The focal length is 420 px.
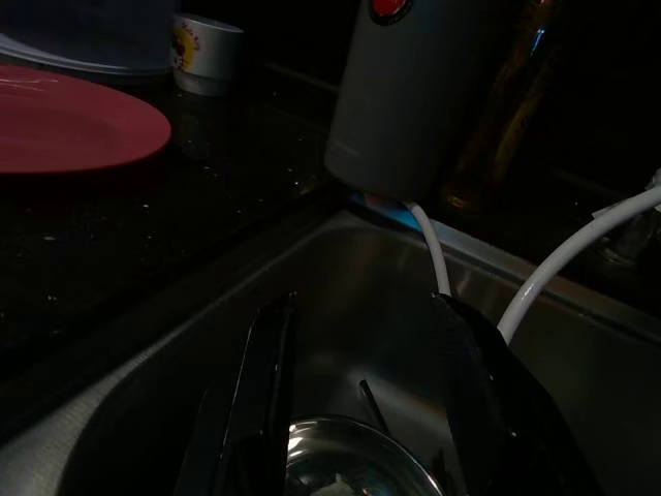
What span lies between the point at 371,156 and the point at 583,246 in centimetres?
18.5

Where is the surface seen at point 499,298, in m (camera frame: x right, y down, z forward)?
(0.160, 0.055, 0.394)

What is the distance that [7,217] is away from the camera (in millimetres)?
215

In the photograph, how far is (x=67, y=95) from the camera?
377mm

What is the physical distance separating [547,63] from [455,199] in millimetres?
143

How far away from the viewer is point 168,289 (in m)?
0.228

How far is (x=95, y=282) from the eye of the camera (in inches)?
7.76

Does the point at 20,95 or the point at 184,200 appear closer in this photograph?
the point at 184,200

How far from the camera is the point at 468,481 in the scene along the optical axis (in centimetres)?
7.6

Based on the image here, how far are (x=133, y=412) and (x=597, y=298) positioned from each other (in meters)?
0.380

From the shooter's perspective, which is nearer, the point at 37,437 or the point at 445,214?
the point at 37,437

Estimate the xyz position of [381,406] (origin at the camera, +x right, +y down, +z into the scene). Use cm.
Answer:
(5.7, 18.8, 46.8)

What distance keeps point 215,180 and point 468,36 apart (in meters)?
0.226

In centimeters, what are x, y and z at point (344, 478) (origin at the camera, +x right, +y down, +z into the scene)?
(1.0, 17.8, 30.8)

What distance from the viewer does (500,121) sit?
0.379 metres

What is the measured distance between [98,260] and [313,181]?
0.694ft

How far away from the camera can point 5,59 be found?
0.412 metres

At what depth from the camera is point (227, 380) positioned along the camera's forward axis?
74mm

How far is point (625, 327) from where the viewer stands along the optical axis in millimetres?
365

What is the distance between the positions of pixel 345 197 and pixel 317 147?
0.267 feet

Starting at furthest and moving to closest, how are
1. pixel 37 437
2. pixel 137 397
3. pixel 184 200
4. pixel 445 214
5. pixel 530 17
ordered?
pixel 445 214
pixel 530 17
pixel 184 200
pixel 137 397
pixel 37 437

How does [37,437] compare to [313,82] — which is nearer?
[37,437]

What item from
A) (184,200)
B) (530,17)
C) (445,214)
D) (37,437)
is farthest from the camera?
(445,214)
